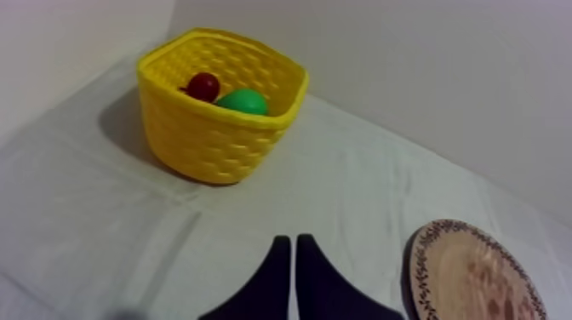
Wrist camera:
* **sensor-to-yellow woven basket @ [218, 136] distance:** 316 mm
* **the point at [469, 25] depth value:** 502 mm
* **the point at [181, 192] depth estimate:** 352 mm
* **camera range to the point at [119, 277]:** 250 mm
* **the yellow woven basket @ [218, 136] / the point at [181, 192] distance:** 85 mm
* **the point at [214, 93] distance from lens:** 435 mm
* **camera depth of the point at [362, 193]:** 455 mm
* **the point at [399, 86] depth:** 601 mm
